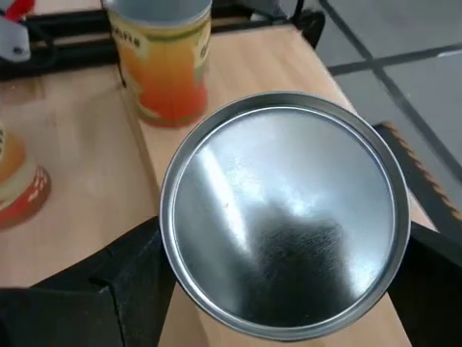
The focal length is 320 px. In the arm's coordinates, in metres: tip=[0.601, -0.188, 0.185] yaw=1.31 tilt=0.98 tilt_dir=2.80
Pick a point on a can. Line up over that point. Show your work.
Can: pixel (159, 28)
Going straight down, the gripper lands at: (286, 225)
Offset right in the image ≈ -0.067 m
Offset up in the image ≈ 0.126 m
Image right, in the arm's axes = (cos(yaw), sin(yaw)) = (cos(1.31), sin(1.31)) = (0.258, 0.966)
Image up, in the arm's axes = (-sin(yaw), cos(yaw)) = (-0.966, 0.258)
Move = offset right × image right + offset up × image up = -0.067 × (0.258, 0.966) + 0.126 × (-0.966, 0.258) = (-0.139, -0.032) m
New position = tip + move = (0.601, -0.188) + (-0.139, -0.032) = (0.462, -0.220) m
Distance to move = √((-0.139)² + (-0.032)²) = 0.143 m
Lined up already (within 0.02 m)? 0.143 ≥ 0.02, so no
